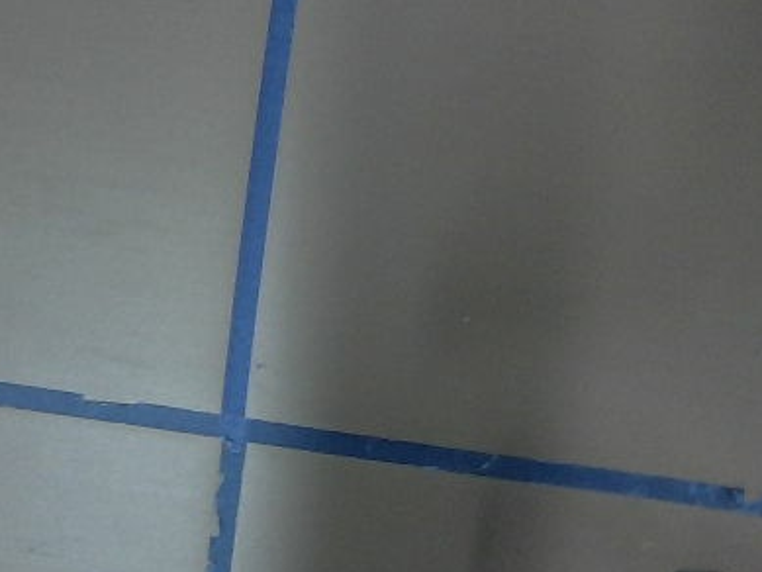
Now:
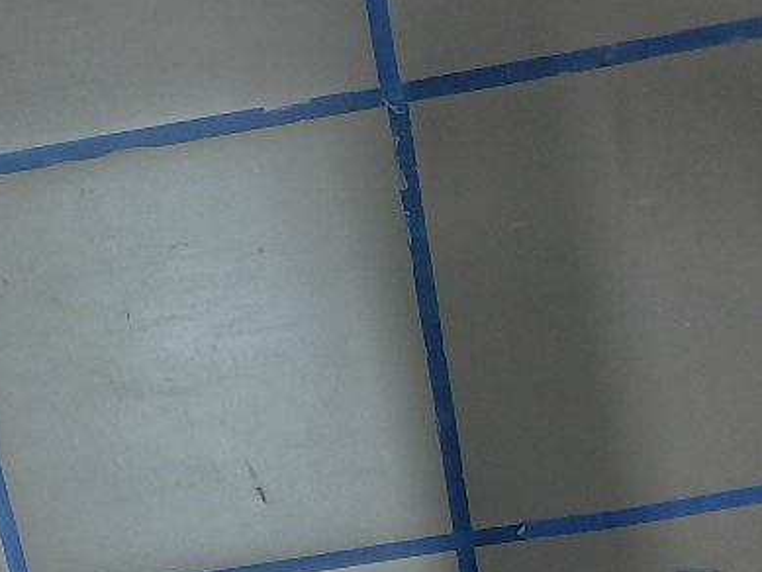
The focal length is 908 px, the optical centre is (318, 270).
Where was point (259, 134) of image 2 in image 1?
[69, 422]
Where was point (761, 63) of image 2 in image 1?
[656, 529]
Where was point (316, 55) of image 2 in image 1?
[160, 358]
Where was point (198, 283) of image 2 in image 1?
out of view
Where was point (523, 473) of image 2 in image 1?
out of view
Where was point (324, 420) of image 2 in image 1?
out of view
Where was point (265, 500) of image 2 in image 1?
out of view
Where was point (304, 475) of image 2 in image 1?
out of view
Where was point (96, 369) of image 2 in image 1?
out of view
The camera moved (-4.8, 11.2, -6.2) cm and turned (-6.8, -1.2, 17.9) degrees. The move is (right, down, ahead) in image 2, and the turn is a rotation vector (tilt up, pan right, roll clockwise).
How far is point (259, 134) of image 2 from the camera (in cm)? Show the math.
In image 1: (69, 422)
Lens distortion: small
With the camera's turn undone = (69, 422) rotated by (6.8, 1.2, -17.9) degrees = (134, 378)
Disparity in y = 378 - 134 = 244 px
Pixels from centre = 378 - 270 = 108 px
Depth = (focal length * move down - pixels from centre * move ahead) / disparity = (908 * 11.2 - 108 * (-6.2)) / 244 = (10169.6 - (-669.6)) / 244 = 10839.2 / 244 = 44.4 cm
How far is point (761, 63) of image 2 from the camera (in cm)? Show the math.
In image 1: (656, 529)
Lens distortion: small
With the camera's turn undone = (656, 529) rotated by (6.8, 1.2, -17.9) degrees = (717, 302)
Disparity in y = 302 - 63 = 239 px
Pixels from centre = 302 - 270 = 32 px
Depth = (focal length * move down - pixels from centre * move ahead) / disparity = (908 * 11.2 - 32 * (-6.2)) / 239 = (10169.6 - (-198.4)) / 239 = 10368 / 239 = 43.4 cm
